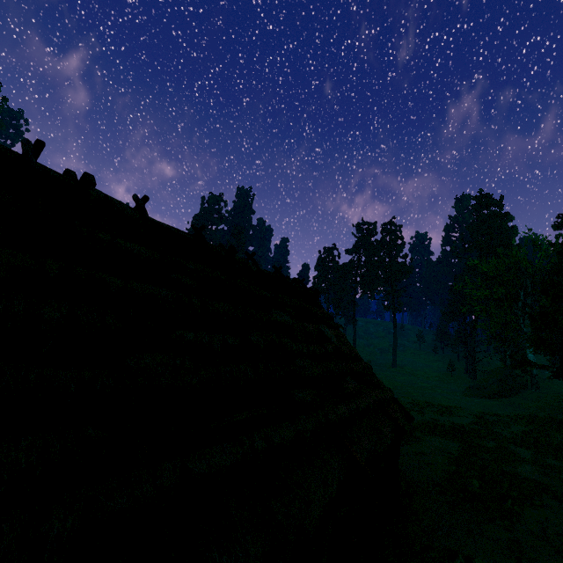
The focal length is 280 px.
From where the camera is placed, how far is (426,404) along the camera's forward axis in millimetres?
31250

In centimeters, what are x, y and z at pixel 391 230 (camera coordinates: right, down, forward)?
(2777, -1283, 7138)

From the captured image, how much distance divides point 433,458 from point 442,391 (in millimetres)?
34645

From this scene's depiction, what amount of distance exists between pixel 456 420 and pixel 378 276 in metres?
46.7

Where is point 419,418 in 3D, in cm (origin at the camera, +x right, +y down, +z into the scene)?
(1155, 1147, 2361)

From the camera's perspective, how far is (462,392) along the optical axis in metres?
43.0

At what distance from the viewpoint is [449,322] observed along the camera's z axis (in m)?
70.2

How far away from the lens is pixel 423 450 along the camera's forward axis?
1417 cm

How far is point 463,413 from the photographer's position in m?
27.7

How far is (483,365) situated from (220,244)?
85434mm

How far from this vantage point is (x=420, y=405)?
29859 millimetres

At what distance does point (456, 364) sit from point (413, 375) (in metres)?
21.2

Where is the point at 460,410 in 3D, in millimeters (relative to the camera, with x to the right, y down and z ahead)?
(19168, 13799, 30141)

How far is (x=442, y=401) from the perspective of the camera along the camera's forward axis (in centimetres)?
3522

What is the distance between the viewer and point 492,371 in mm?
43188

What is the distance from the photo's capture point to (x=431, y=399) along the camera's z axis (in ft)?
117
